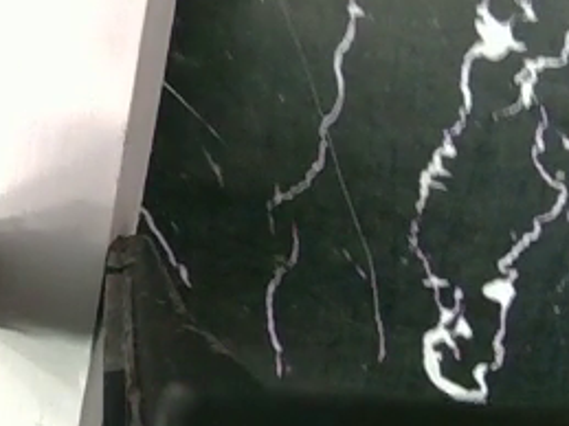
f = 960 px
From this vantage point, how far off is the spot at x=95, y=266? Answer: About 5.6 inches.
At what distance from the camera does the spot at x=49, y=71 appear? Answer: About 5.0 inches.
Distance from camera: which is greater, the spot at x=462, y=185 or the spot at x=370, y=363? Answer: The spot at x=370, y=363.
